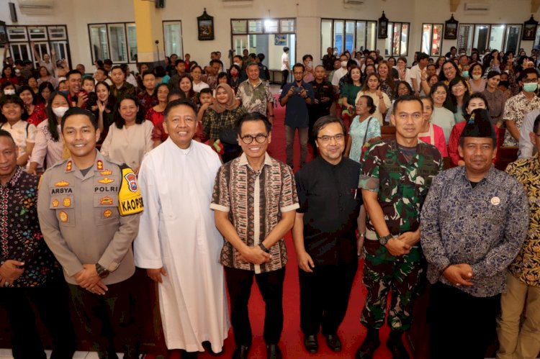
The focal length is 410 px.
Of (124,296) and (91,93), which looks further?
(91,93)

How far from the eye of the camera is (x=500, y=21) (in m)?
19.2

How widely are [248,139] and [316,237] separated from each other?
719 mm

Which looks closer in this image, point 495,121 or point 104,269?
point 104,269

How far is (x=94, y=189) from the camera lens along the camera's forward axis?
2.19 metres

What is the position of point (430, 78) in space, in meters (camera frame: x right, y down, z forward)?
(2.78, -1.75, 7.13)

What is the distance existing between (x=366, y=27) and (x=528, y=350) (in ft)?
53.9

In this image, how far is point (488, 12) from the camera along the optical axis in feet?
62.3

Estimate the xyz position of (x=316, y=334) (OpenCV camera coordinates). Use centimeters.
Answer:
(31, 105, 278)

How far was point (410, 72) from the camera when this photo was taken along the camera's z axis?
966 centimetres

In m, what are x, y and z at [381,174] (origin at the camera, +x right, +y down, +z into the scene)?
(0.64, -0.03, 2.37)

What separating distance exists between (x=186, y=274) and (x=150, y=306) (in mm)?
407

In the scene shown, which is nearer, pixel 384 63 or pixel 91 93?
pixel 91 93

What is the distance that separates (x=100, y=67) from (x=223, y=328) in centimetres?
817

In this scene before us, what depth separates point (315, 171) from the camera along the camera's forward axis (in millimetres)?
2447

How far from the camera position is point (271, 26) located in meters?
15.3

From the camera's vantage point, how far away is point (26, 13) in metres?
15.8

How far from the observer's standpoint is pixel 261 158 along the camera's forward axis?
2.37 metres

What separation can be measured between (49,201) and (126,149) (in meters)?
1.57

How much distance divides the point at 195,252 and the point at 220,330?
585mm

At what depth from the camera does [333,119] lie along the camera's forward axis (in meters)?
2.45

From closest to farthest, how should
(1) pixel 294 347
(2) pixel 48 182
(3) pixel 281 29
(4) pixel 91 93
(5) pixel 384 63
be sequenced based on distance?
(2) pixel 48 182, (1) pixel 294 347, (4) pixel 91 93, (5) pixel 384 63, (3) pixel 281 29

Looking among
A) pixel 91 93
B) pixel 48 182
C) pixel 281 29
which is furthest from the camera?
pixel 281 29
